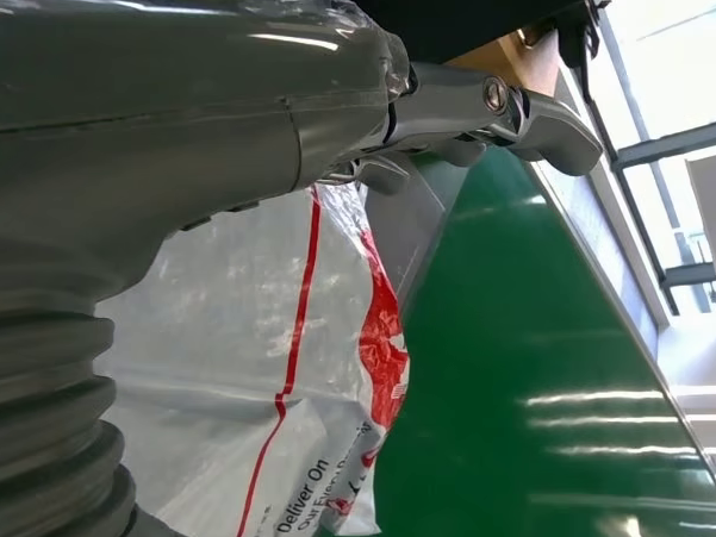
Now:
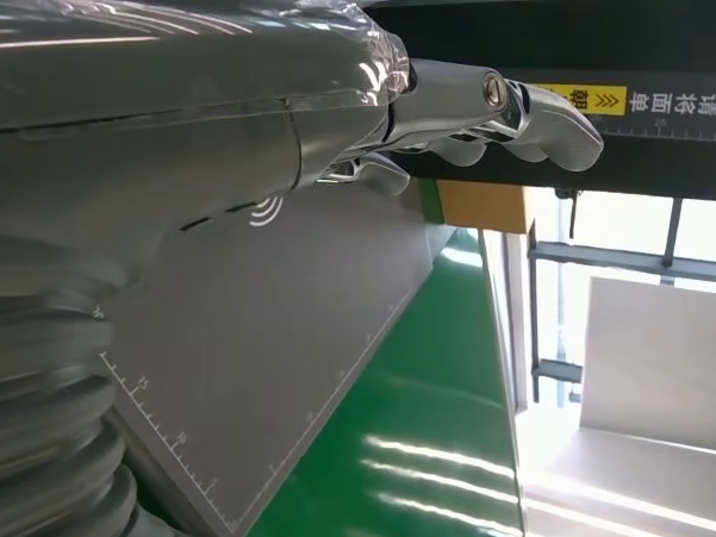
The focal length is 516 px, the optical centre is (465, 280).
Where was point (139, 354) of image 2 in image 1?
out of view
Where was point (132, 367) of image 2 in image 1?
out of view
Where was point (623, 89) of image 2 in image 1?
out of view
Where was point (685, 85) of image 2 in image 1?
out of view
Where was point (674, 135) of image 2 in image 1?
out of view
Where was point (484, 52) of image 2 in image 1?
out of view
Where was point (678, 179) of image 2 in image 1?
out of view
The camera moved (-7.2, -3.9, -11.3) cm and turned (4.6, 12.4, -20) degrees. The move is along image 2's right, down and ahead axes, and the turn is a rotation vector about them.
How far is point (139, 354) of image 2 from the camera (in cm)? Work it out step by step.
Match in image 1: out of view, so can't triangulate
Estimated depth ≈ 25.4 cm
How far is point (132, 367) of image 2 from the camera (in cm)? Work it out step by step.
Match in image 1: out of view, so can't triangulate
Estimated depth ≈ 25.1 cm
